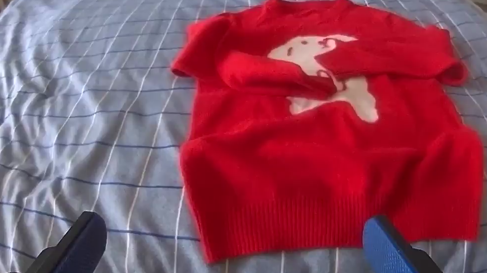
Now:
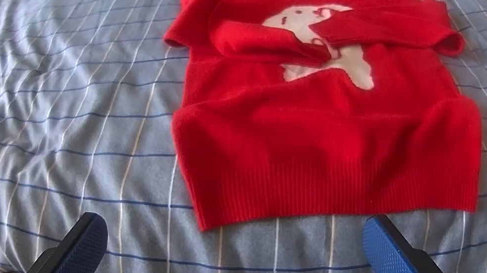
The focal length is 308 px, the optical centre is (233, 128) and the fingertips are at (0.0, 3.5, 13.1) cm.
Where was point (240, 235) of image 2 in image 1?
[246, 267]
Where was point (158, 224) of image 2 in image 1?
[165, 255]
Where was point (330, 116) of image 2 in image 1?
[335, 151]
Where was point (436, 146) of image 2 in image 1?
[439, 178]
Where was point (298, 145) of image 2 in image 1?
[303, 179]
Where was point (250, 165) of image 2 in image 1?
[257, 199]
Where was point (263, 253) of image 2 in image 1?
out of view
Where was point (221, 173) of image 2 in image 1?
[228, 207]
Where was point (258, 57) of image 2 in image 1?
[265, 90]
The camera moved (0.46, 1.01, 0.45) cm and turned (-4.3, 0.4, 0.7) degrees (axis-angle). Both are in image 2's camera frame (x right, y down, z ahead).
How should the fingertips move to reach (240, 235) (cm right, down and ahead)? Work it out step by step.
In image 1: (246, 267)
Lens distortion: too large to triangulate
Depth ≈ 24.4 cm
Right of the camera ≈ 0.6 cm
Down from the camera ≈ 8.9 cm
Offset = (right, down, depth) - fingertips = (0.6, 8.9, 24.4) - (0.0, 3.5, 13.1) = (0.6, 5.4, 11.3) cm
Would closing now pinch that exact spot? no
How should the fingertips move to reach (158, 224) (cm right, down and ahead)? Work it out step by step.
In image 1: (165, 255)
Lens distortion: too large to triangulate
Depth ≈ 25.2 cm
Right of the camera ≈ -6.5 cm
Down from the camera ≈ 8.4 cm
Offset = (right, down, depth) - fingertips = (-6.5, 8.4, 25.2) - (0.0, 3.5, 13.1) = (-6.5, 4.9, 12.1) cm
Would closing now pinch that exact spot? no
